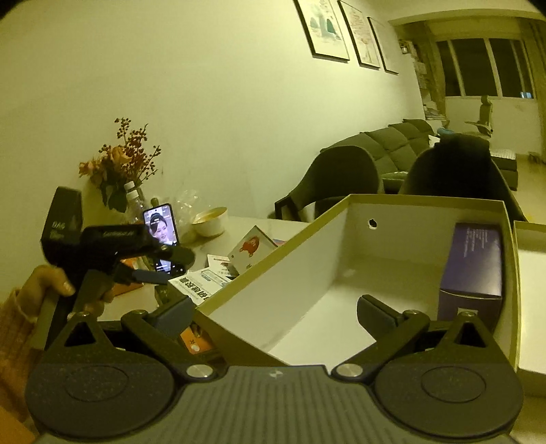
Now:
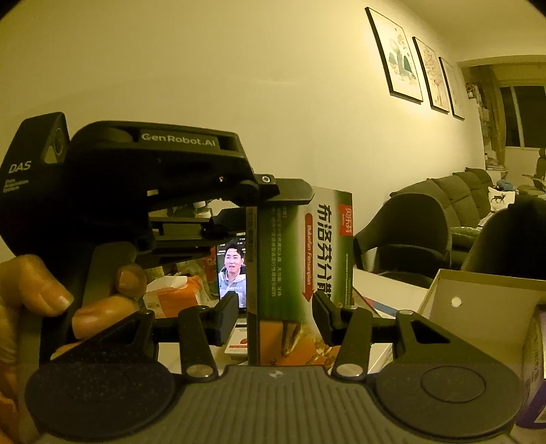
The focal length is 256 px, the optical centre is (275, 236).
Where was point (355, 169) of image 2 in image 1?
[280, 132]
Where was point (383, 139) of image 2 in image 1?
[307, 100]
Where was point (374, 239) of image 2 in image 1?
[308, 195]
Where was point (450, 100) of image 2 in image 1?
[381, 56]
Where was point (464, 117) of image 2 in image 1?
[397, 71]
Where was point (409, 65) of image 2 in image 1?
[333, 27]
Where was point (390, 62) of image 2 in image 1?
[312, 26]
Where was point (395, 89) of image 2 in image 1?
[317, 51]
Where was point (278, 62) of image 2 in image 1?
[194, 42]
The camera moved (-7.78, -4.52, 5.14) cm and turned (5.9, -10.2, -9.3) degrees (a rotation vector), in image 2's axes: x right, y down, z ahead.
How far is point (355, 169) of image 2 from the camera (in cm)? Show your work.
In image 1: (280, 132)
Lens distortion: too large to triangulate
Estimated depth ≈ 122.9 cm
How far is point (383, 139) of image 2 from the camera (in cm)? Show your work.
In image 1: (307, 100)
Lens distortion: too large to triangulate
Estimated depth ≈ 134.3 cm
